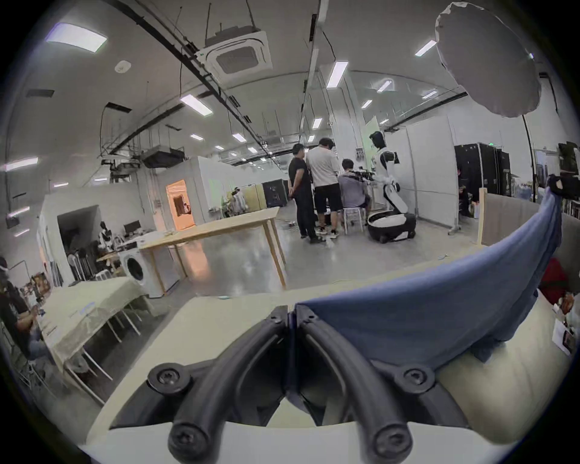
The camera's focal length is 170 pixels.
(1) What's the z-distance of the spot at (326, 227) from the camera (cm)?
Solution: It's 302.1 centimeters away.
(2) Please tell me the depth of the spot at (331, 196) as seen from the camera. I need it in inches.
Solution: Its depth is about 104.5 inches.
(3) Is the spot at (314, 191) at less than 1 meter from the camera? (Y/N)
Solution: N
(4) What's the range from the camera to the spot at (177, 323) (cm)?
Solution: 68.8 centimeters, roughly.
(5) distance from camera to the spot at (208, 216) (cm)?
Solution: Approximately 632.8 centimeters.
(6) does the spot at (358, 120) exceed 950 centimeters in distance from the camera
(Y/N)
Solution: N
